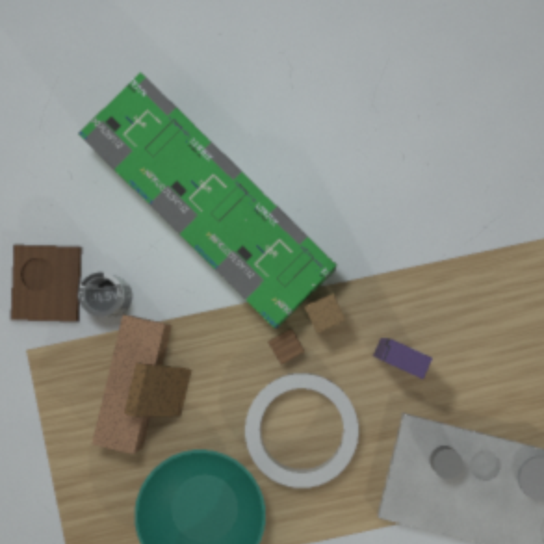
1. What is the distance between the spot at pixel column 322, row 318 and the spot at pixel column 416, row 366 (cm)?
approx. 9.5 cm
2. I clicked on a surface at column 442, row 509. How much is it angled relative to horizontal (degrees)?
approx. 0 deg
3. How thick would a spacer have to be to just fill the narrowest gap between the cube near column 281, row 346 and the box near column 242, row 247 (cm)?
approx. 0.6 cm
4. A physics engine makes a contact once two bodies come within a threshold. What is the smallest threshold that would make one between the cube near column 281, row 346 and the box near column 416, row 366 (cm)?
approx. 6.3 cm
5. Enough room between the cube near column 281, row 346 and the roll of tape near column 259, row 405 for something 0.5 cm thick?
yes
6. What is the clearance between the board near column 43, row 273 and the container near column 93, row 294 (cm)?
approx. 1.0 cm
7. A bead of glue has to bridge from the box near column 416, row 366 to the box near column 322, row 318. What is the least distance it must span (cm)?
approx. 3.8 cm
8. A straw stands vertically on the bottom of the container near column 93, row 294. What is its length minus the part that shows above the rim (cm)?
approx. 4.1 cm
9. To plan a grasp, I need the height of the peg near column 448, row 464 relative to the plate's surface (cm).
approx. 2.5 cm
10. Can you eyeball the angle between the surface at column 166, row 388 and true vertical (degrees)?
approx. 23 deg
